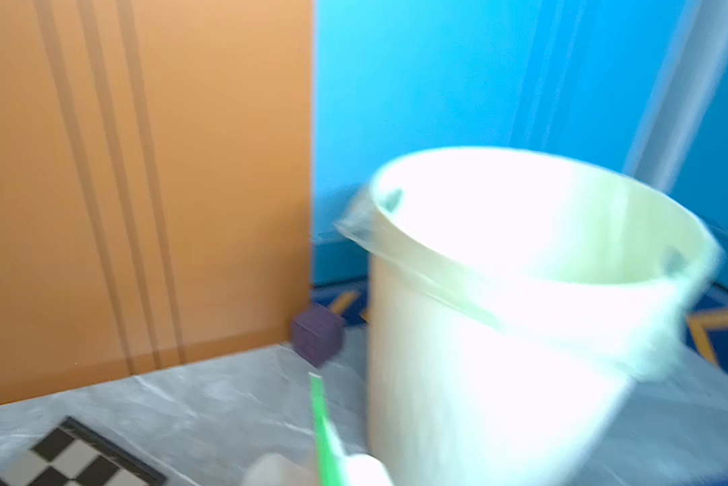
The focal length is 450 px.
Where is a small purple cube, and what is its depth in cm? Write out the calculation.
Pixel: (319, 325)
Edge pixels: (301, 356), (333, 312)
Apparent span = sqrt((333 - 301)^2 + (356 - 312)^2) = 54 px
Actual span: about 7.7 cm
Distance = focal length * actual span / apparent span = 450 * 7.7 / 54 = 64.2 cm
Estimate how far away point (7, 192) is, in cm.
49.1
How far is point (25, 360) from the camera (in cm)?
59.2
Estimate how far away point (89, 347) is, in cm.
61.4
